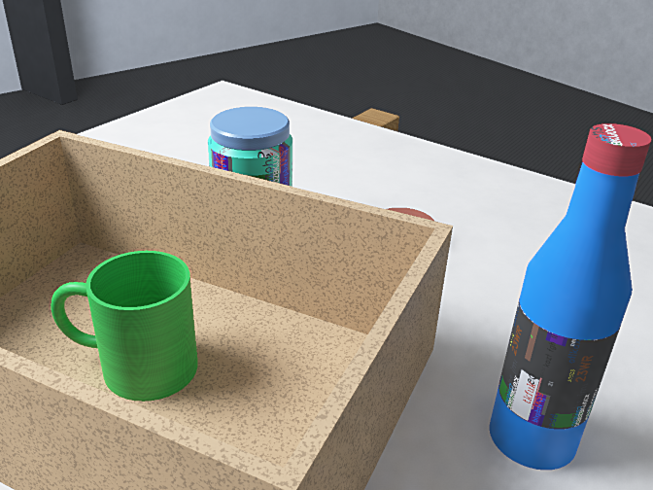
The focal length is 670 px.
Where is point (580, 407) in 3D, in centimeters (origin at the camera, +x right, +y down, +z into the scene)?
(16.0, 10.3, 43.5)

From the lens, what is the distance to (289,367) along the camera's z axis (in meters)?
0.53

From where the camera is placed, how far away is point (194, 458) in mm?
317

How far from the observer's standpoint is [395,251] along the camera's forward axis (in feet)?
1.70

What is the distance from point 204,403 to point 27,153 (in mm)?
278

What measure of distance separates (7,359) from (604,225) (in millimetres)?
336

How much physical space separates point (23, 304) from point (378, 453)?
343 millimetres

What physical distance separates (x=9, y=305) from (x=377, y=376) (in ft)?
1.20

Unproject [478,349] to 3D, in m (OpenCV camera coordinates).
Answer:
(0.126, 0.087, 0.565)

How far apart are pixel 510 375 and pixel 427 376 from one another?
0.325ft

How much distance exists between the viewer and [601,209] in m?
0.37

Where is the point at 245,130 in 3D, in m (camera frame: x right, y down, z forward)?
(-0.074, -0.104, 0.608)

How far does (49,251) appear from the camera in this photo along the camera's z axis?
0.64 meters

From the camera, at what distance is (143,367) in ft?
1.57

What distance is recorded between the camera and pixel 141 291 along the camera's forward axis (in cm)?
52.6

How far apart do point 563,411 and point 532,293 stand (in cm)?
8.4

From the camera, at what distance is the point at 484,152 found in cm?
286.9

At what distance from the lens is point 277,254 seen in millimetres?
569
